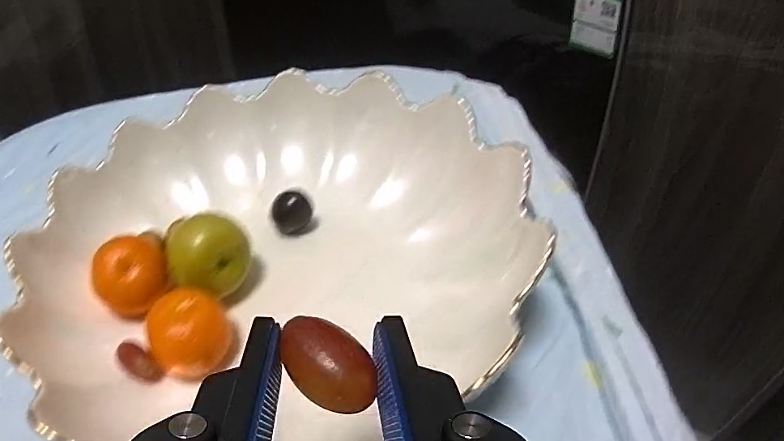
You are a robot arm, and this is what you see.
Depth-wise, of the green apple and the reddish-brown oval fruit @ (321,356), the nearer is the reddish-brown oval fruit.
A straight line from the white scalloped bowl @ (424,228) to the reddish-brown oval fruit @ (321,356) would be 7 in long.
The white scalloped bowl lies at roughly 11 in from the camera.
